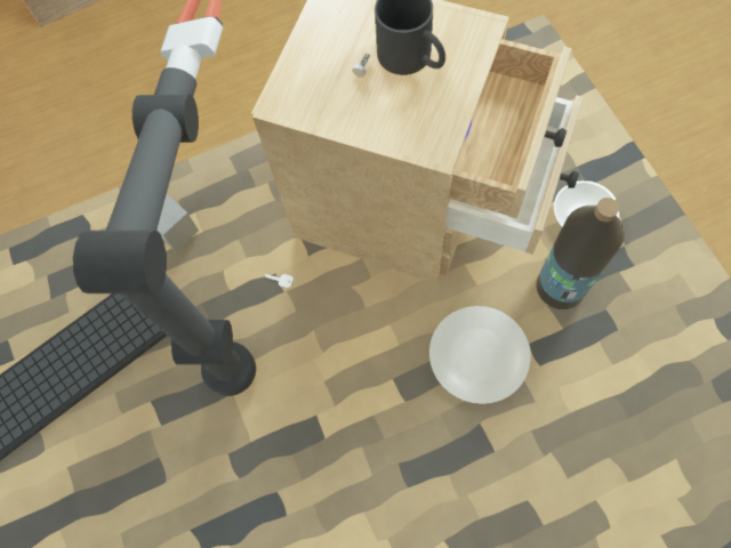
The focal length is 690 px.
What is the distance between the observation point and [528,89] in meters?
1.041

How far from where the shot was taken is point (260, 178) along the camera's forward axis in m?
1.353

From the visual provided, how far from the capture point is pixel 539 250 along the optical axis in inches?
49.88

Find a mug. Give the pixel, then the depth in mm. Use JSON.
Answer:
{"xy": [409, 43], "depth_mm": 892}

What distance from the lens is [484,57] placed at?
0.954 metres

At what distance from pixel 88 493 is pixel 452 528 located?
1.974 feet

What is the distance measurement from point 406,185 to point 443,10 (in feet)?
0.853

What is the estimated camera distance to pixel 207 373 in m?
1.179

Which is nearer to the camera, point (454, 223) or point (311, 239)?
point (454, 223)

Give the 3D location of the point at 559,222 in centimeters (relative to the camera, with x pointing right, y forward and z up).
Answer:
(34.9, 125.1, 9.4)

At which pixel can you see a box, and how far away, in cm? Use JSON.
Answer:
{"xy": [175, 225], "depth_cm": 124.4}

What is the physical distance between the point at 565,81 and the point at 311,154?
67.7cm

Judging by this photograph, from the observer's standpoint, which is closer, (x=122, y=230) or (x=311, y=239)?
(x=122, y=230)

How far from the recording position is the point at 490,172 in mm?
992

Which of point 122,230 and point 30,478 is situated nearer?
point 122,230

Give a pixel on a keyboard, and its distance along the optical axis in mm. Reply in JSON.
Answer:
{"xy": [43, 385], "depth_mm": 1205}

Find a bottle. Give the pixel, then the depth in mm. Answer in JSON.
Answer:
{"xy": [580, 254], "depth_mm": 1011}

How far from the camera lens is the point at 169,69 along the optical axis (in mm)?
1003

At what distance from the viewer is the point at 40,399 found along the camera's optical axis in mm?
1197

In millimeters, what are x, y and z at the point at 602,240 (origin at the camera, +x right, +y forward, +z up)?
(337, 986, 48)

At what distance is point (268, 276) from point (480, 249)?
39.2 centimetres
